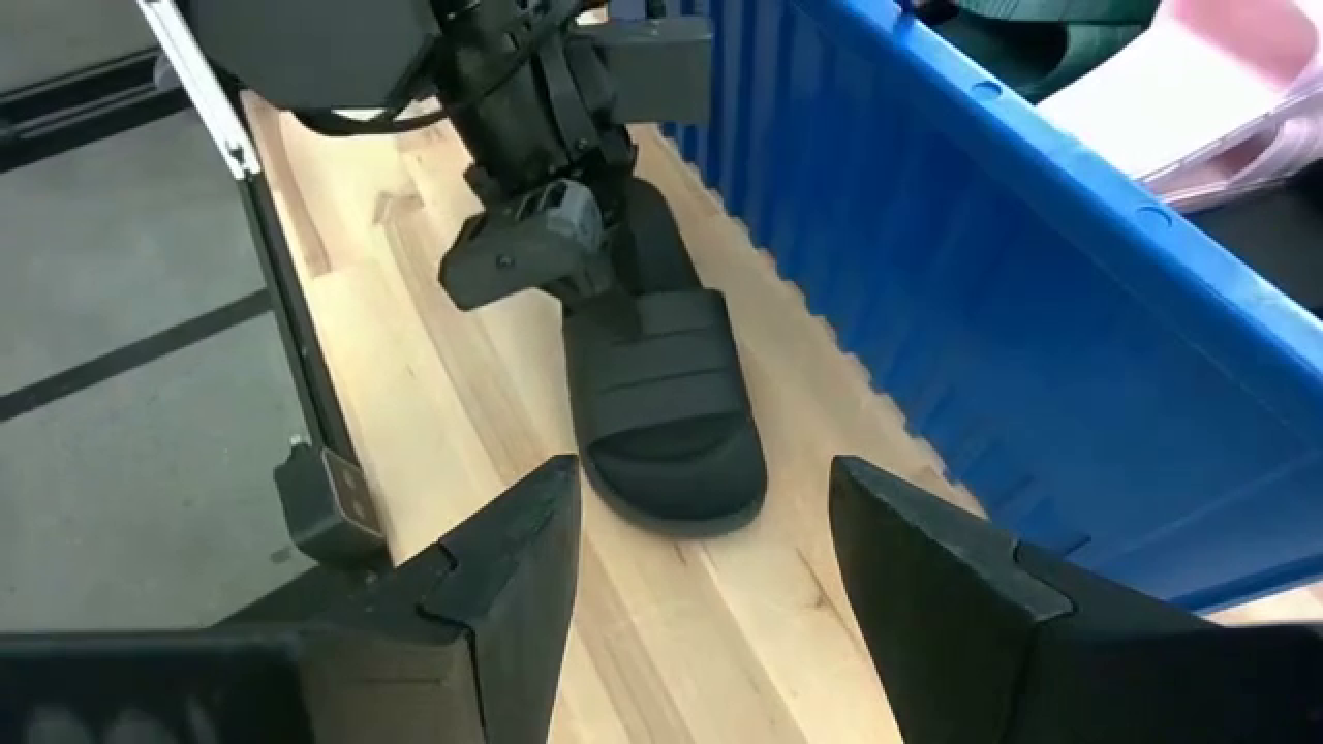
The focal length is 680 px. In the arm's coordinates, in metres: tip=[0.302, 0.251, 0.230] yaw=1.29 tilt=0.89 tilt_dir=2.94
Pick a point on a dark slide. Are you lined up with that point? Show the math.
Dark slide: at (662, 404)
Where the gripper would land if it went straight down: (732, 663)
Error right in the image ≈ -0.028 m
Error up in the image ≈ 0.117 m
Image right, in the arm's axes = (cos(yaw), sin(yaw)) = (cos(1.29), sin(1.29)) = (0.277, 0.961)
Image up, in the arm's axes = (-sin(yaw), cos(yaw)) = (-0.961, 0.277)
Move = error right × image right + error up × image up = -0.028 × (0.277, 0.961) + 0.117 × (-0.961, 0.277) = (-0.120, 0.006) m
New position = tip + move = (0.302, 0.251) + (-0.120, 0.006) = (0.182, 0.257) m
Length of the move = √((-0.120)² + 0.006²) = 0.120 m
Lined up (within 0.02 m)? 0.120 ≥ 0.02, so no
